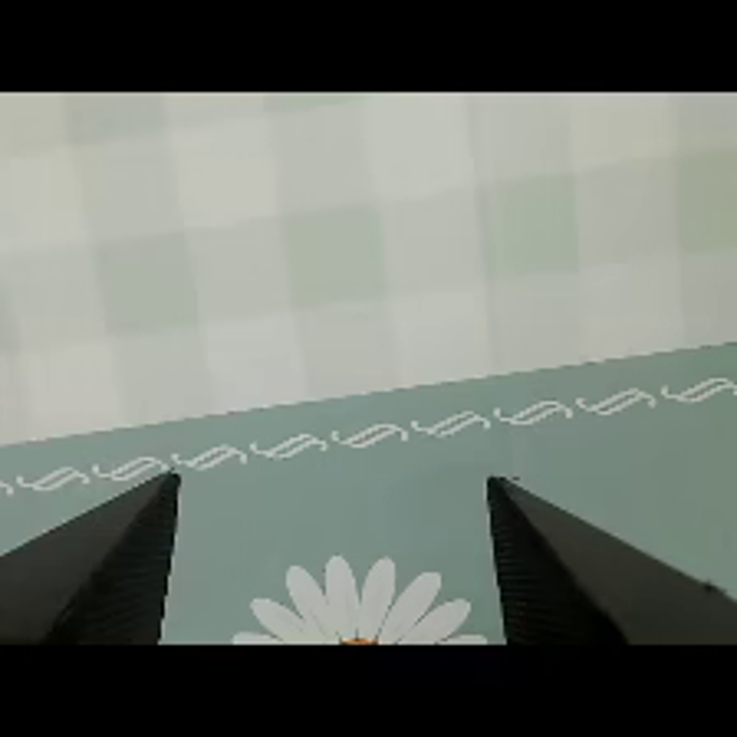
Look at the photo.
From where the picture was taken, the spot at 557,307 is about 13 inches away.
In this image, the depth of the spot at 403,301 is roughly 13 inches.
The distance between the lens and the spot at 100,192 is 12 inches.
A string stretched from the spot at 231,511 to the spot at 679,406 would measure 8 inches.
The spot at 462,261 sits 13 inches from the camera.
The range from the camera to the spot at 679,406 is 13 inches.
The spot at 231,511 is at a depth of 14 inches.
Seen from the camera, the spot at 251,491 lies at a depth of 13 inches.
